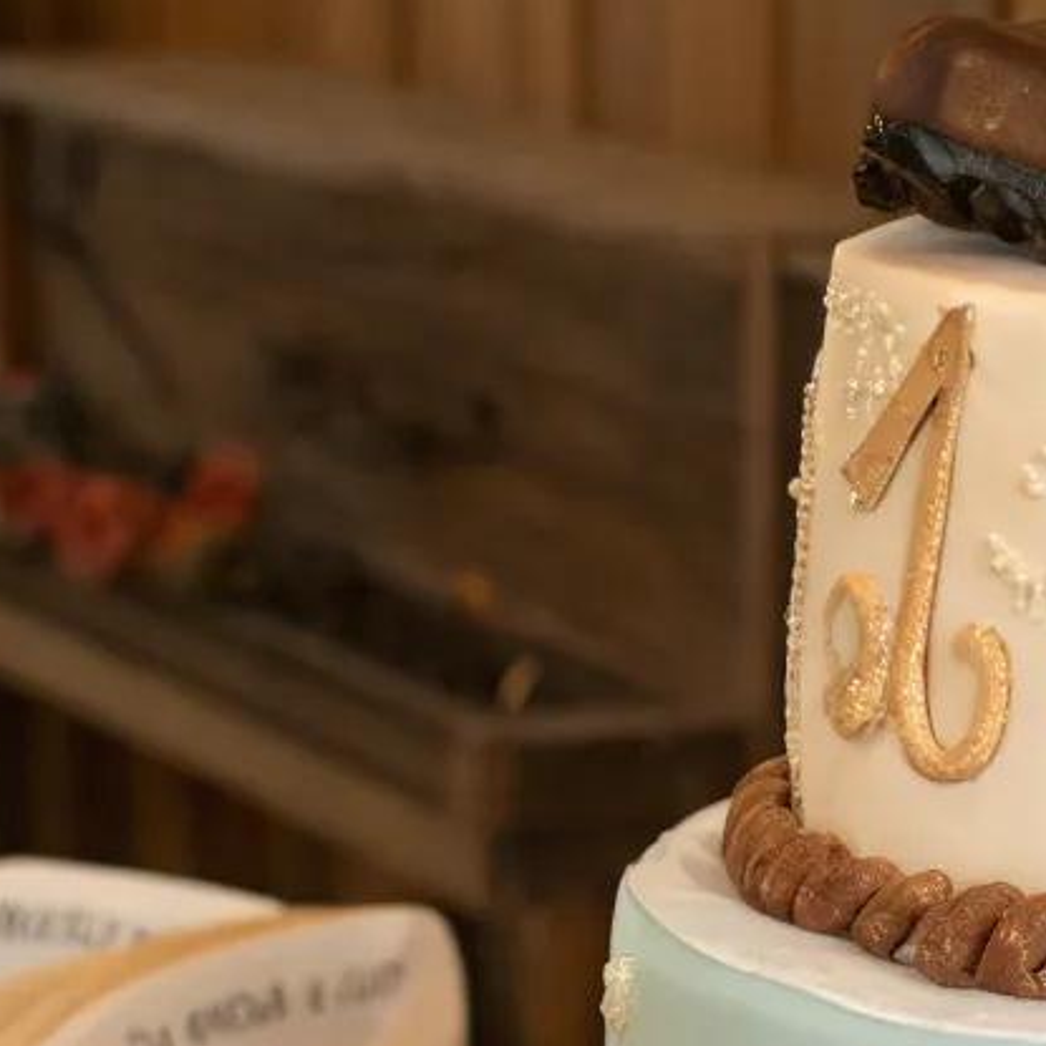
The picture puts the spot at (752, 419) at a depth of 1.89 m.
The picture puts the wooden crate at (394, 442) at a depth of 2.21 m.
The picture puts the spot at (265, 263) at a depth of 2.35 m.
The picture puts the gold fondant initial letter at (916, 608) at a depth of 0.98 m.
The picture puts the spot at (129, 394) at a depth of 2.56 m.
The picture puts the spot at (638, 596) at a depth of 1.99 m.
